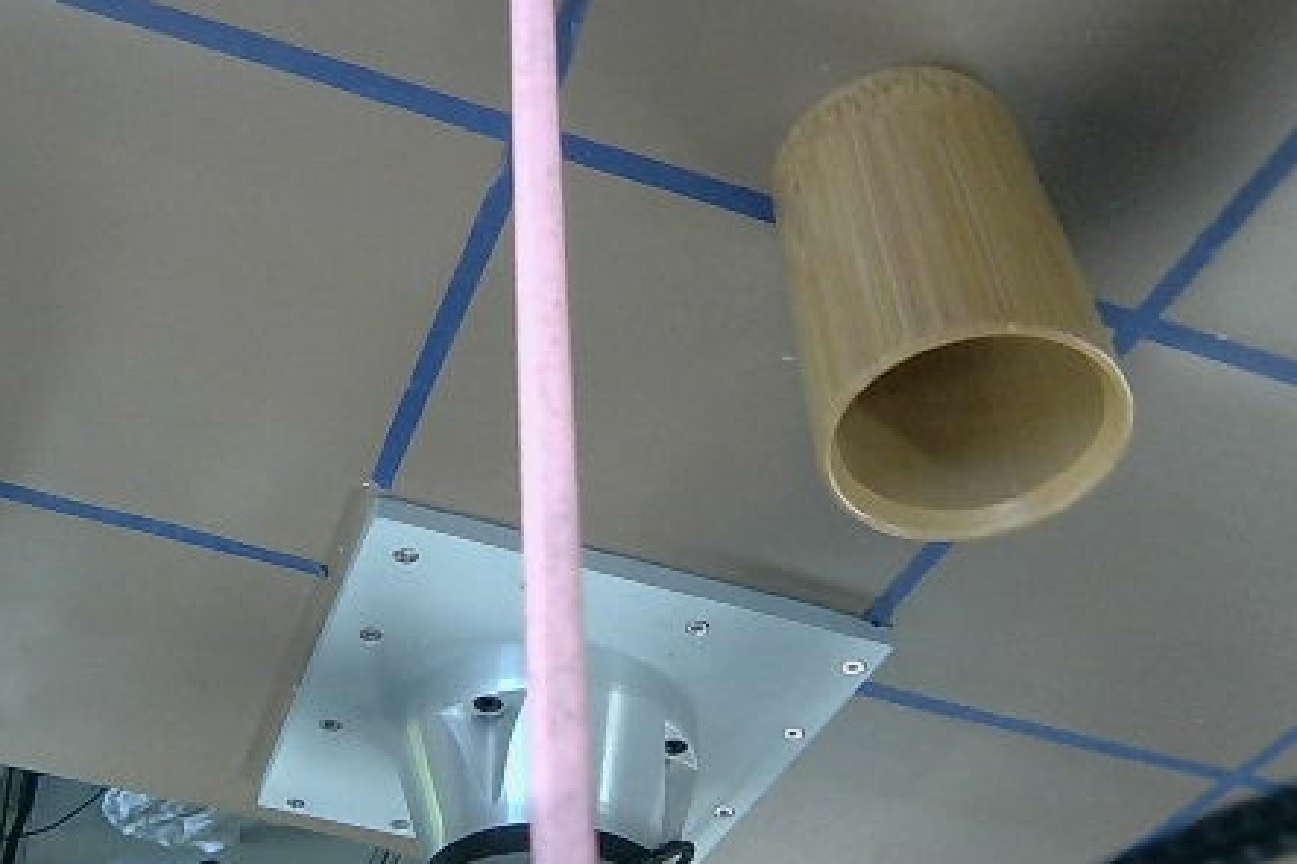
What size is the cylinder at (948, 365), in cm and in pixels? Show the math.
Physical size ≈ 14.9 cm
Edge pixels: (837, 92), (1015, 529)
Size in the image = √((1015 - 837)² + (529 - 92)²) = 472 px
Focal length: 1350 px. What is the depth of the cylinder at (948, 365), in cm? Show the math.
Distance = focal length · physical size / size in the image = 1350 · 14.9 / 472 = 42.6 cm
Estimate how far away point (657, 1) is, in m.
0.419
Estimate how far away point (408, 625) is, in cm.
63.2
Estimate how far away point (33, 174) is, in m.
0.476
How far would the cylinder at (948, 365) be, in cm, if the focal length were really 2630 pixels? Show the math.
Distance = focal length · physical size / size in the image = 2630 · 14.9 / 472 = 83.0 cm
